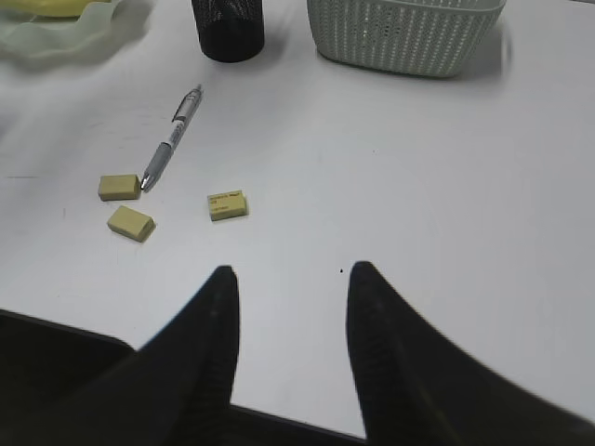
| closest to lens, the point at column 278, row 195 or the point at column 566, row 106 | The point at column 278, row 195. |
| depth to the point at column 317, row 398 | 31.3 centimetres. |
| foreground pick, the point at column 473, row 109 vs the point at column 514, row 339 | The point at column 514, row 339. |
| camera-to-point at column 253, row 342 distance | 33.4 centimetres. |
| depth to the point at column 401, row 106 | 47.6 centimetres. |
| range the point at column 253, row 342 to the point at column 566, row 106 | 39.8 centimetres. |
